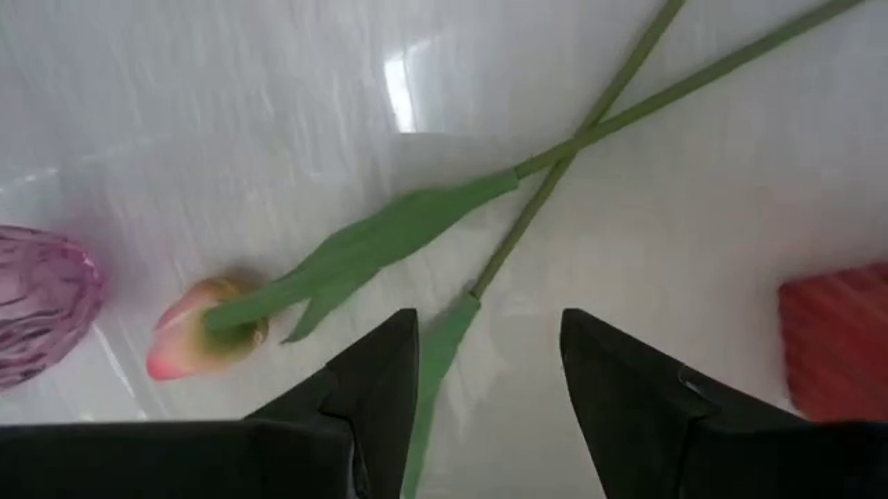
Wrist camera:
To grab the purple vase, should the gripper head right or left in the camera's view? left
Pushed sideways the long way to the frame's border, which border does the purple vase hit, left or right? right
